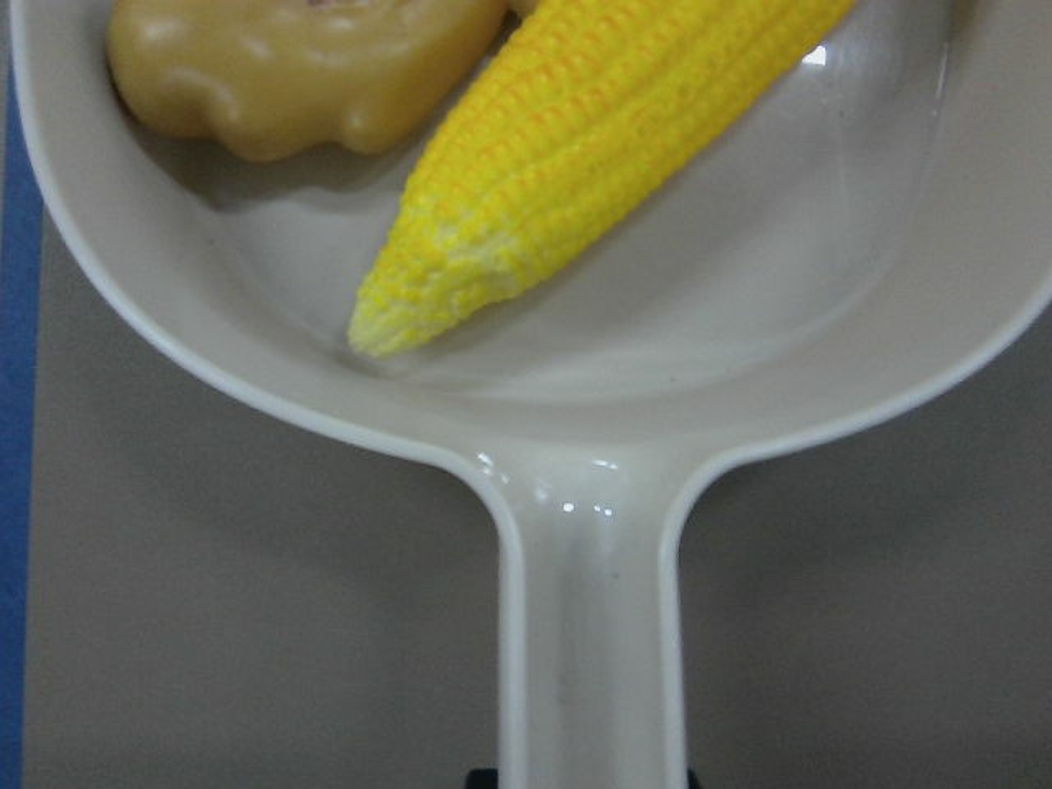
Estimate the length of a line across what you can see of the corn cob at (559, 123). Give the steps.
Actual size ≈ 4.5 cm
Edges: (499, 53), (632, 208)
Size in the image = √((632 − 499)² + (208 − 53)²) = 204 px
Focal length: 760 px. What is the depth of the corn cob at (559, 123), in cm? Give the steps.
Distance = focal length × actual size ÷ size in the image = 760 × 4.5 ÷ 204 = 16.8 cm
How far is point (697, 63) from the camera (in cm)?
16.7
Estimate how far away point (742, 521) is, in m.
0.195
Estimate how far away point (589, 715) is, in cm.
14.0
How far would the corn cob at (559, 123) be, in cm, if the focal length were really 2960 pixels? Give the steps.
Distance = focal length × actual size ÷ size in the image = 2960 × 4.5 ÷ 204 = 65.3 cm
